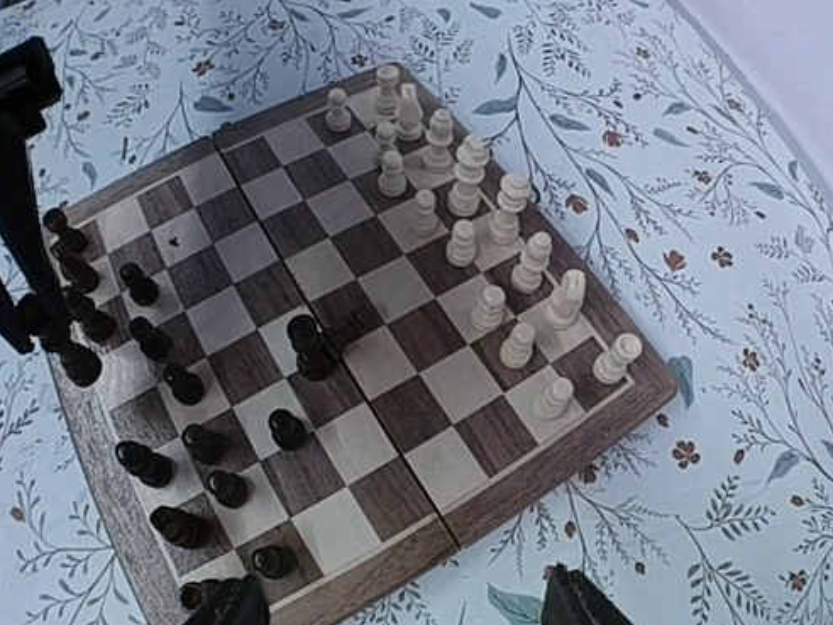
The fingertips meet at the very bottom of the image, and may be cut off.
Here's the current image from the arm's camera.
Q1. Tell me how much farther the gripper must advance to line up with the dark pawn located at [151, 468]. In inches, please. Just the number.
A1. 4.7

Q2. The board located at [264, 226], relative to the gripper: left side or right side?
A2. left

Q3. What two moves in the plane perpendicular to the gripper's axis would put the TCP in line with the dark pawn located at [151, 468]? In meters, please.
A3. 0.107 left, then 0.075 down

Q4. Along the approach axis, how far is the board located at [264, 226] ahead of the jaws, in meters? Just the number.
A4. 0.245

